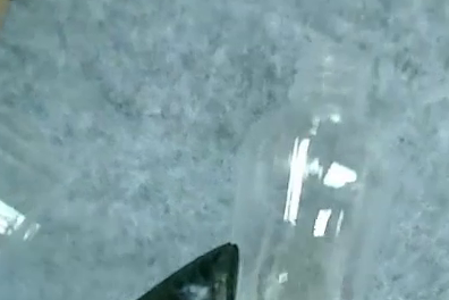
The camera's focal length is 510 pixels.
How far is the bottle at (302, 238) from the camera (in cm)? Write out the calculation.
True size: about 4.8 cm
Edges: (232, 231), (376, 246)
Apparent size = sqrt((376 - 232)^2 + (246 - 231)^2) = 145 px
Depth = focal length * true size / apparent size = 510 * 4.8 / 145 = 16.9 cm
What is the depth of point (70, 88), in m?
0.152
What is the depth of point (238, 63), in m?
0.145
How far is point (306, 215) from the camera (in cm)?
16.5
